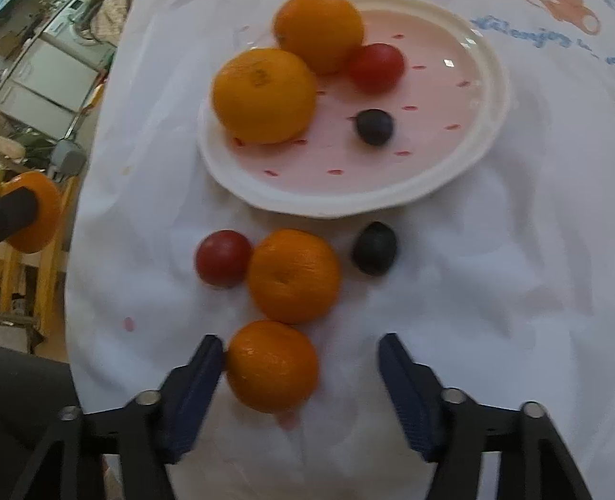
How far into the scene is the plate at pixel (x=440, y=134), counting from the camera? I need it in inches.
Roughly 5.6 inches
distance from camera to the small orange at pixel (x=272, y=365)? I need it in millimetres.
Roughly 113 millimetres
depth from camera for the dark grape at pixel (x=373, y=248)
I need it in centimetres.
Roughly 12.5 centimetres
